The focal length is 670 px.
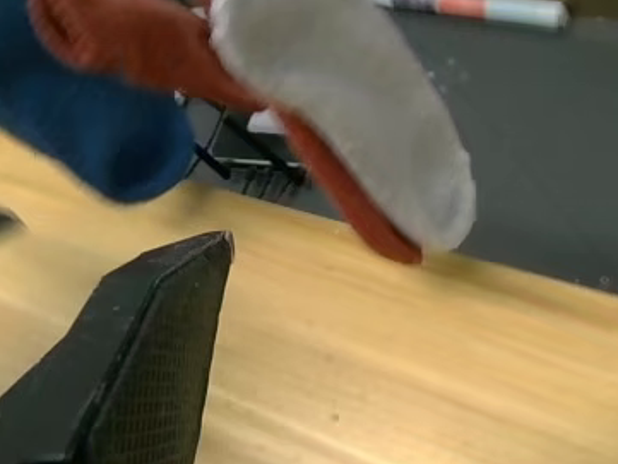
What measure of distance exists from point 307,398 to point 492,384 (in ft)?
0.284

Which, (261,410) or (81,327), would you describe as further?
(261,410)

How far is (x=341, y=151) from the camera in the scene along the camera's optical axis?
0.260m

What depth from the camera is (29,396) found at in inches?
2.69

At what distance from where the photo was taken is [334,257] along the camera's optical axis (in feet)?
1.136

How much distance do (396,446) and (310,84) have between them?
0.528ft

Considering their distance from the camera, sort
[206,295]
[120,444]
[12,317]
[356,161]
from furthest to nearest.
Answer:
[12,317] > [356,161] > [206,295] > [120,444]

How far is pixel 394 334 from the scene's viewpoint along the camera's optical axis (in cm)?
31.7

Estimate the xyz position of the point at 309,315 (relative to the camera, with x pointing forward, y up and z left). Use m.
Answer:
(0.338, -0.041, -0.001)

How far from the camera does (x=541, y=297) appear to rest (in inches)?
11.66

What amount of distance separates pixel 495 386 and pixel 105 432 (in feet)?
0.816

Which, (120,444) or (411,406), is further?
(411,406)

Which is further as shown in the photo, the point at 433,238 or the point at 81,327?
the point at 433,238

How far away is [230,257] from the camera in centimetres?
10.9

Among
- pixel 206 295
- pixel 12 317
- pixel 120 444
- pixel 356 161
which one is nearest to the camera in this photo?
pixel 120 444

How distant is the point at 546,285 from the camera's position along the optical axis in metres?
0.298

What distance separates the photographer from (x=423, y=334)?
0.311 metres

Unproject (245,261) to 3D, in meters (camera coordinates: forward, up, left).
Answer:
(0.367, -0.015, 0.033)

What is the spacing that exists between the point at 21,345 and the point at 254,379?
5.81 inches

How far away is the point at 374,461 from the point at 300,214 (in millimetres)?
134

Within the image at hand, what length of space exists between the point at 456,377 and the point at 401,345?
3.0cm

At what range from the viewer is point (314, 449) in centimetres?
30.9

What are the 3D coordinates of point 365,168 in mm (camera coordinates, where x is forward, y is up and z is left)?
(264, 25, -23)
